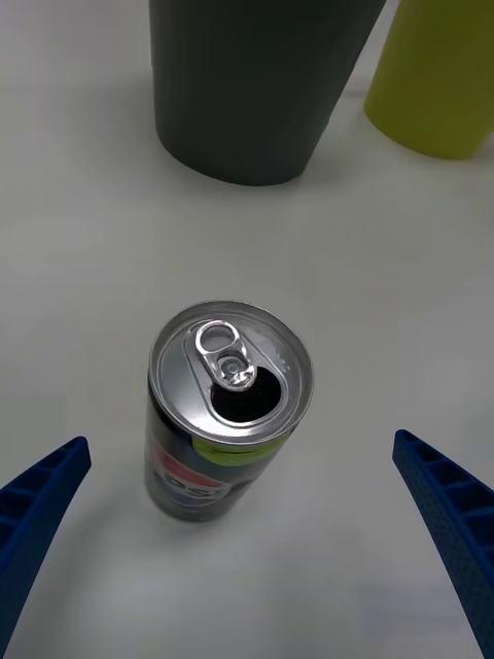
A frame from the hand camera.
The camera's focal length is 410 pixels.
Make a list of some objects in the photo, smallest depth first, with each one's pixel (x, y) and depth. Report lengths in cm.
1. pepsi soda can: [228, 383]; 12.7 cm
2. dark gray cup: [246, 92]; 30.0 cm
3. yellow-green cup: [431, 91]; 43.2 cm

